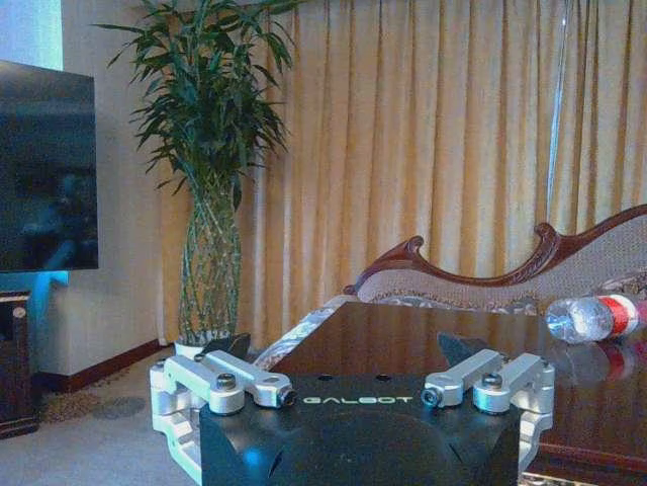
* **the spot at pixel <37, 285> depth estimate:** 214.9 cm
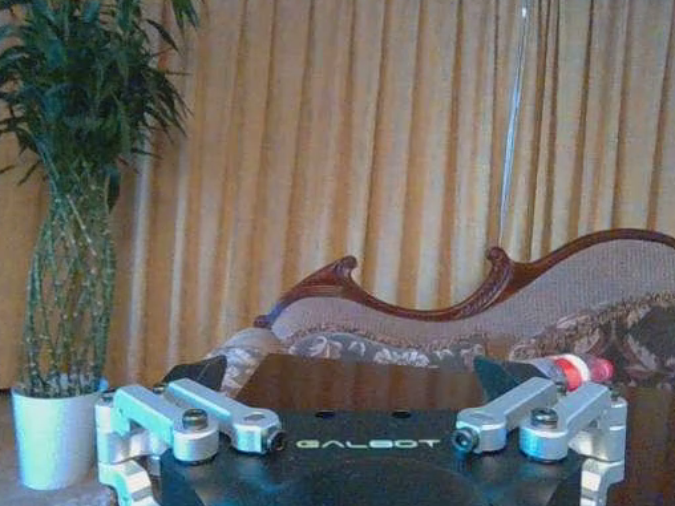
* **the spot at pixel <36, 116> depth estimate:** 176.5 cm
